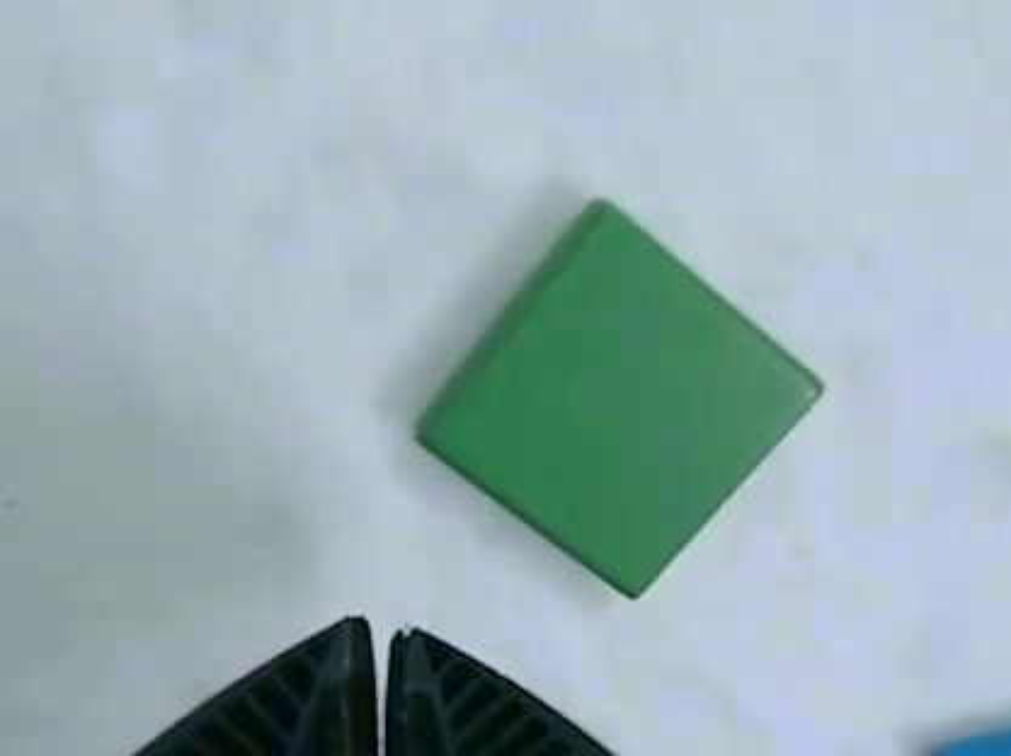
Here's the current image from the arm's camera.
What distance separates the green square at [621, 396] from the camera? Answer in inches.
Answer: Maybe 5.3 in.
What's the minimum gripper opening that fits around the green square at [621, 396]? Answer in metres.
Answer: Just about 0.037 m.
